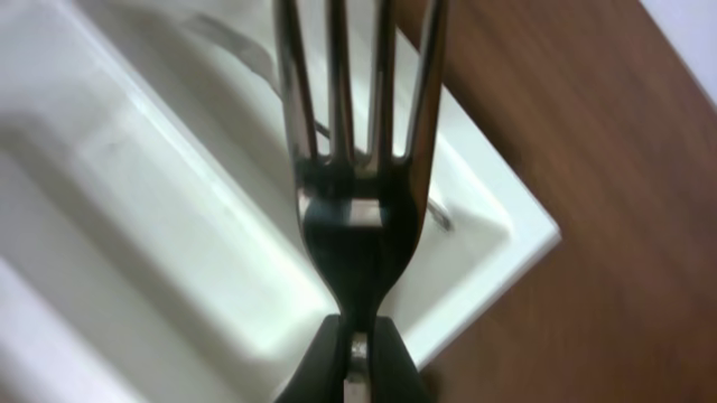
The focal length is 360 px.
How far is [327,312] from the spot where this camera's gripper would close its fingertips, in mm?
142

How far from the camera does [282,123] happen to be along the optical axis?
0.736ft

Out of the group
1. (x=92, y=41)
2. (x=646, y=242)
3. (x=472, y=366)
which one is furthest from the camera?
(x=646, y=242)

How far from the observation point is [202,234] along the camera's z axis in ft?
0.73

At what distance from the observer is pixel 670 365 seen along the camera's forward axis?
267 mm

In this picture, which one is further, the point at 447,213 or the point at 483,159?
the point at 447,213

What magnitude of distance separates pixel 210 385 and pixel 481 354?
0.18 metres

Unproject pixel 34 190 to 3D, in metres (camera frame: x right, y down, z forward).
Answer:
(-0.184, -0.005, 0.206)

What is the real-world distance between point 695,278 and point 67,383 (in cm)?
43.0

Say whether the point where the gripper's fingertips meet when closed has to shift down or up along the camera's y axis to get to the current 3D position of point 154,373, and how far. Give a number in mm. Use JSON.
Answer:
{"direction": "down", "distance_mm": 69}

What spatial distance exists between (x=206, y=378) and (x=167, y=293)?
57 millimetres

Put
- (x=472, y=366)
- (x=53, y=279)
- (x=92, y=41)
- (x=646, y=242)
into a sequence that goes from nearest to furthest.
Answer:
(x=92, y=41)
(x=53, y=279)
(x=472, y=366)
(x=646, y=242)

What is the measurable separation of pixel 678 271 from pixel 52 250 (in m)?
0.42

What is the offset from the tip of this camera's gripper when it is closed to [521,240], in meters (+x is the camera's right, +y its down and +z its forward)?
(0.090, -0.013, 0.102)

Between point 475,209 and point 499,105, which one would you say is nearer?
point 475,209

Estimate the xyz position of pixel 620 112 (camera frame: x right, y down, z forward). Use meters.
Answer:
(0.194, -0.064, 0.264)

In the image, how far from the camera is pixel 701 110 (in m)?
0.27

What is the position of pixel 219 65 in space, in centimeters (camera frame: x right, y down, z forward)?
(-8.1, -8.0, 21.5)

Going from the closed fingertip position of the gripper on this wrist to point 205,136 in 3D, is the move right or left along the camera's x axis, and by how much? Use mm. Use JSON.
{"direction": "left", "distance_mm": 89}

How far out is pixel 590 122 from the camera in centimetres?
26.0

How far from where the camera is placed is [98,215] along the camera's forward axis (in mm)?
213

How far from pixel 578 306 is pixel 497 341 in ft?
0.22

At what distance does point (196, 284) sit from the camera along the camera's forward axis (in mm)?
220

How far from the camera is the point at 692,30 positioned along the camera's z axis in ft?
0.82

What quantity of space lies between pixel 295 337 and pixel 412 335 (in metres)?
0.08

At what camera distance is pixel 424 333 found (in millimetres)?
190
